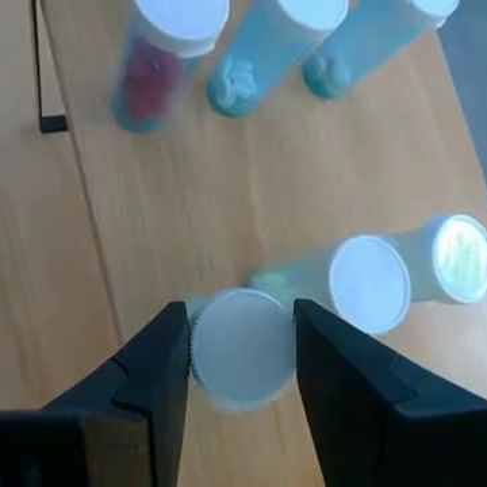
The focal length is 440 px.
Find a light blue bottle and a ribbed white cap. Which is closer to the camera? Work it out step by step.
Light blue bottle: at (384, 25), depth ~ 15.6 cm
Ribbed white cap: at (180, 25), depth ~ 11.3 cm
Comparison: 11.3 < 15.6
Answer: ribbed white cap
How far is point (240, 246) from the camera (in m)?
0.172
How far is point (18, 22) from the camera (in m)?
0.307
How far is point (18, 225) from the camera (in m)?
0.284
